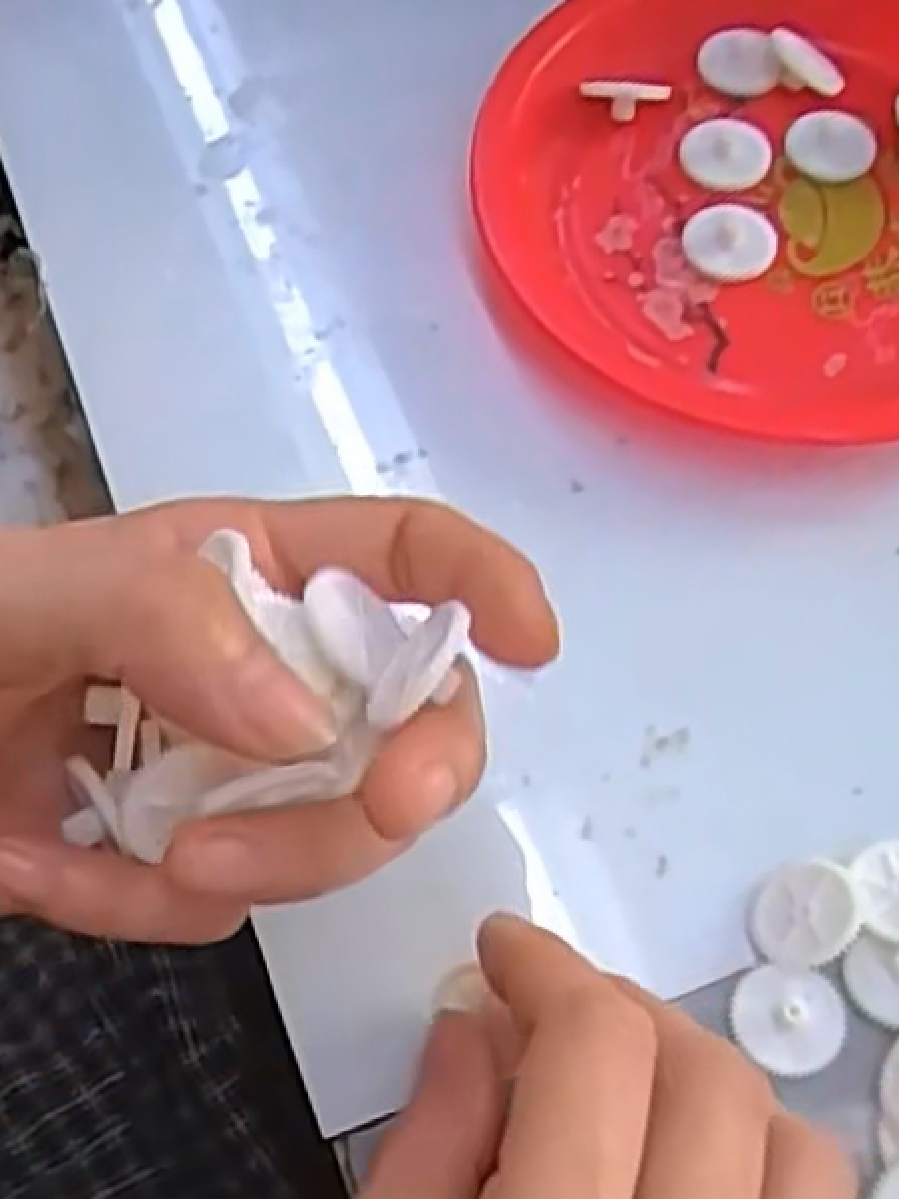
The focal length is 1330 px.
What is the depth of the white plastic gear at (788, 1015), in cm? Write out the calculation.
Endpoints: (729, 1022), (848, 1022)
Actual span ~ 2.3 cm
Apparent span = 848 - 729 = 119 px
Depth = focal length * actual span / apparent span = 1330 * 2.3 / 119 = 25.7 cm
